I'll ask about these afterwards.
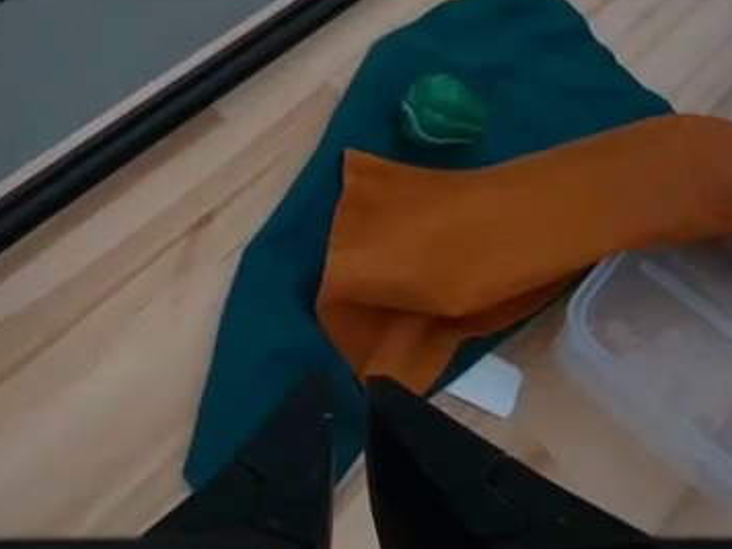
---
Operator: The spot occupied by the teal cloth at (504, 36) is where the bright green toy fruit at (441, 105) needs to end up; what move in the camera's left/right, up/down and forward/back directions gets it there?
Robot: 6.7 centimetres to the right, 7.6 centimetres up and 7.6 centimetres forward.
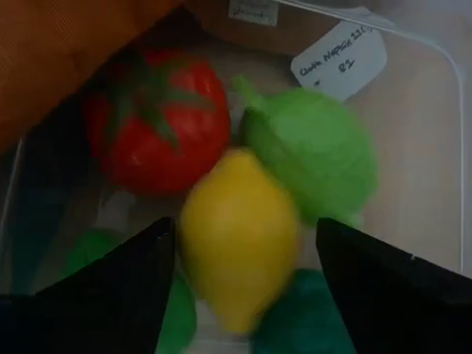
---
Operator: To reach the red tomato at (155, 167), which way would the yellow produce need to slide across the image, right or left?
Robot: Left.
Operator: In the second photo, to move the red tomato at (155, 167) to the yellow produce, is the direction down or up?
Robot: Down.
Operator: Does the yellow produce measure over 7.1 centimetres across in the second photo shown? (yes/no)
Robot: No.
